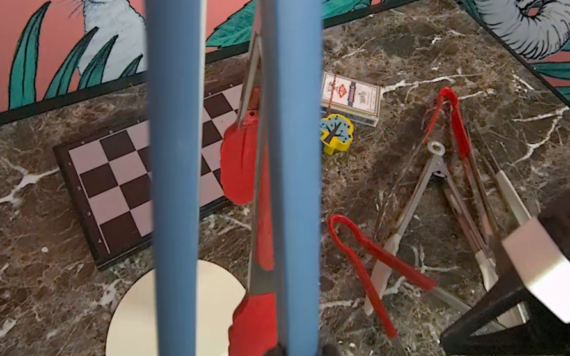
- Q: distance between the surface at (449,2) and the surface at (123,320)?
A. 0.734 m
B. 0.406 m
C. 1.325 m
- A.
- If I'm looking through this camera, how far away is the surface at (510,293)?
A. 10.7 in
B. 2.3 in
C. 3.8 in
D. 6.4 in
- A.
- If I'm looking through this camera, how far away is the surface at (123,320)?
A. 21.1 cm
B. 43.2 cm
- B.
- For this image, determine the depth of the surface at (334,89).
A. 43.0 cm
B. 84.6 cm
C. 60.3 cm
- C.
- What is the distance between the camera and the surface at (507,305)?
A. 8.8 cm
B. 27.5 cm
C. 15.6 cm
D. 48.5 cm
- B.
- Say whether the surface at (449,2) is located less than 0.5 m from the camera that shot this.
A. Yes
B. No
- B.
